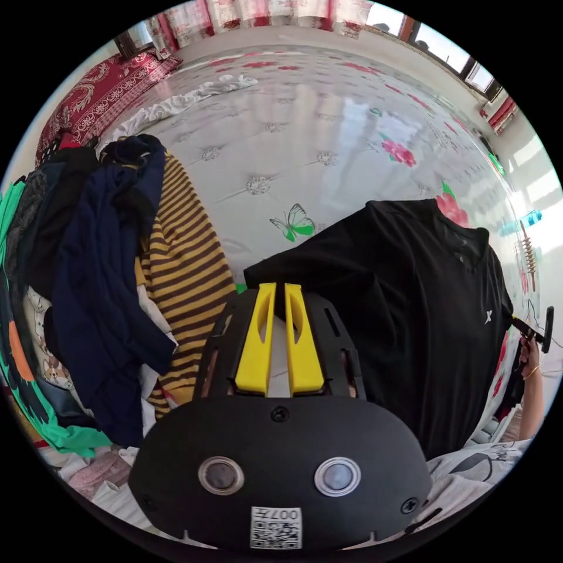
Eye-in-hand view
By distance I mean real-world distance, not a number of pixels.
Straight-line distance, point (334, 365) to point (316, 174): 25.1 centimetres.
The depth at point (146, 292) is 17.9 centimetres.
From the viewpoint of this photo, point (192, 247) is 19.5 centimetres away.
